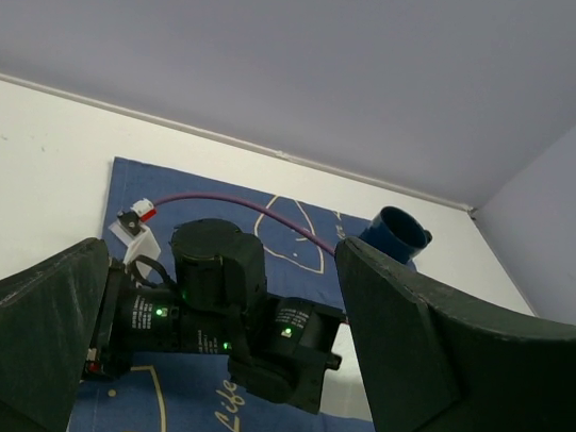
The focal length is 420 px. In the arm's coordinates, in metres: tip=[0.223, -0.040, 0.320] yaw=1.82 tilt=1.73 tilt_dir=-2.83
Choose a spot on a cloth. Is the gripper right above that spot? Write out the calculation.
Cloth: pixel (177, 400)
Going straight down, the gripper lands: below the picture
Error right in the picture ≈ 0.068 m
Error up in the picture ≈ 0.076 m
Picture right, in the arm's axes = (cos(yaw), sin(yaw)) = (cos(1.82), sin(1.82)) = (-0.247, 0.969)
Picture up, in the arm's axes = (-sin(yaw), cos(yaw)) = (-0.969, -0.247)
Move = error right × picture right + error up × picture up = 0.068 × (-0.247, 0.969) + 0.076 × (-0.969, -0.247) = (-0.090, 0.047) m
New position = tip + move = (0.223, -0.040) + (-0.090, 0.047) = (0.133, 0.007) m
Distance to move = √((-0.090)² + 0.047²) = 0.102 m
Lined up (within 0.02 m)? 0.102 ≥ 0.02, so no
